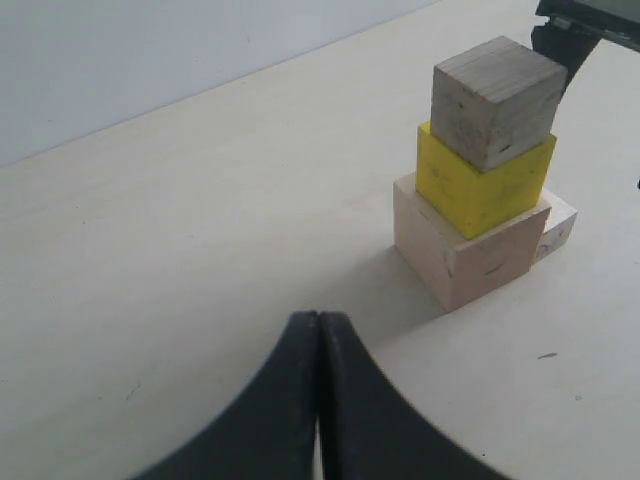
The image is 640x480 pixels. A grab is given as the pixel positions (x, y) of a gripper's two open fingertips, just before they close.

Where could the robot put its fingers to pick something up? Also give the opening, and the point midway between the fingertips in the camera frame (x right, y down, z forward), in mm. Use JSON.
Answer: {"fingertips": [[417, 92], [563, 103]], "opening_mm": 83, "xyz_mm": [102, -73, 297]}

